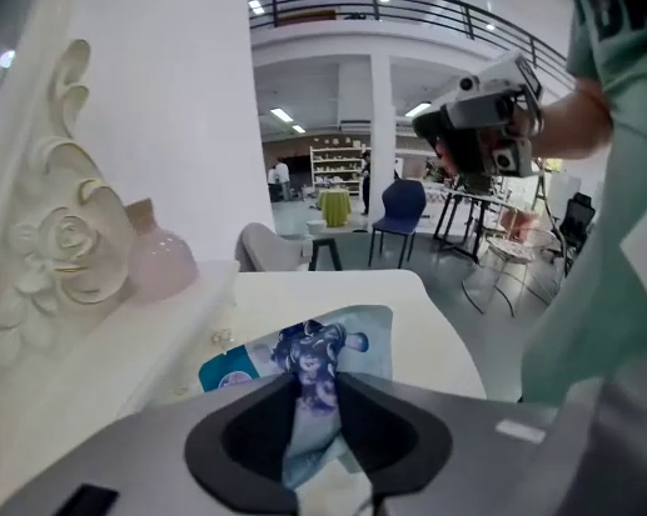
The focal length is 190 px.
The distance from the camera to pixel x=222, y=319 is 184mm.
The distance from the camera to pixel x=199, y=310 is 145mm.
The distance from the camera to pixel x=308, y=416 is 90mm.
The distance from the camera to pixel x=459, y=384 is 150mm.
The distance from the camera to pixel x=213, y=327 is 166mm.
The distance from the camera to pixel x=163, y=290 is 162mm.
